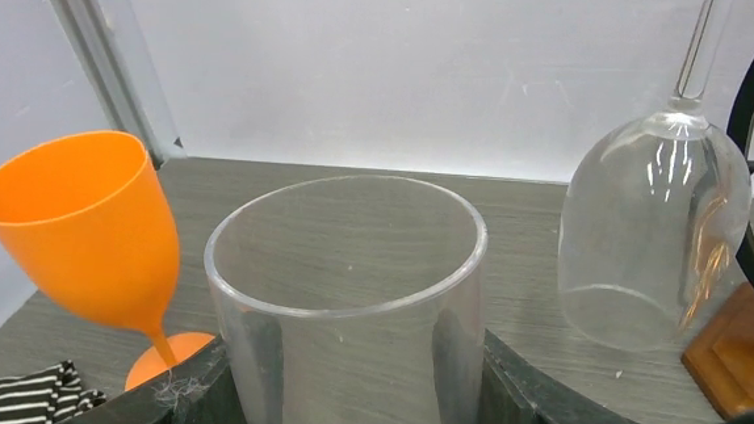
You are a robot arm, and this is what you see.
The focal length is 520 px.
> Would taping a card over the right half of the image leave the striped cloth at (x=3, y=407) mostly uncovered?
yes
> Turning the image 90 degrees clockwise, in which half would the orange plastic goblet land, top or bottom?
top
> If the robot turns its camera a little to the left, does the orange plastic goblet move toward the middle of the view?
yes
